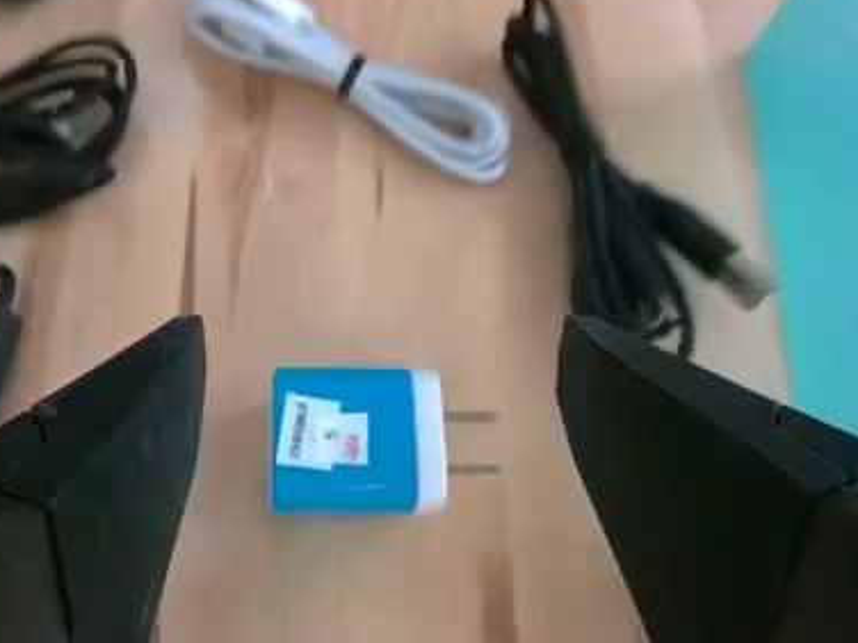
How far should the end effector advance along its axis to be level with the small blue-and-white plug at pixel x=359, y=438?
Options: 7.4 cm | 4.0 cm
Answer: 4.0 cm
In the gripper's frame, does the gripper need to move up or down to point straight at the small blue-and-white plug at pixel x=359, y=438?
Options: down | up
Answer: down
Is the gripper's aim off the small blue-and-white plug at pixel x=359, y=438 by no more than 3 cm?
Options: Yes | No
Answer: No
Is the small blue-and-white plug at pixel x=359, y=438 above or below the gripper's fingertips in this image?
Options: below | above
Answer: below
